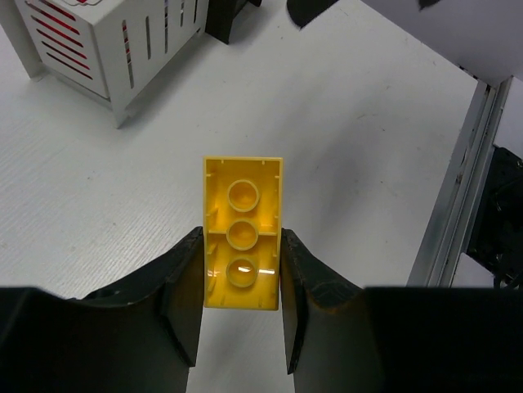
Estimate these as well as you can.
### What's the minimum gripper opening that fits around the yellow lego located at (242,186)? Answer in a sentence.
Measured across, the yellow lego located at (242,186) comes to 32 mm.

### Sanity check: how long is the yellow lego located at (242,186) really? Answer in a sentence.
Physically, the yellow lego located at (242,186) is about 63 mm in length.

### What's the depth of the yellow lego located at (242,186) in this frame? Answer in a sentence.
The yellow lego located at (242,186) is at a depth of 138 mm.

